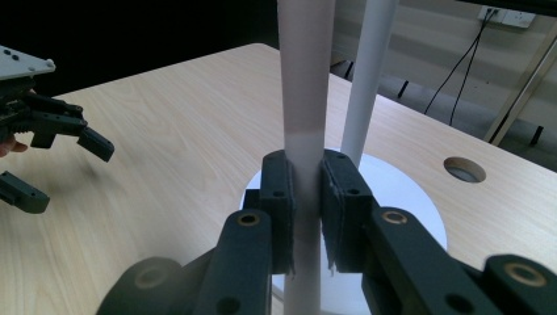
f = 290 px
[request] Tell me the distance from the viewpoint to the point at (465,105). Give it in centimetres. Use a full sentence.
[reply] From where the picture was taken, the point at (465,105) is about 175.5 cm away.
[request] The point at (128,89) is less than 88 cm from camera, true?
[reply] Yes
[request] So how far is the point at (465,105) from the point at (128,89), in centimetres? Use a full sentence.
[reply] The point at (465,105) and the point at (128,89) sit about 190.0 cm from each other.
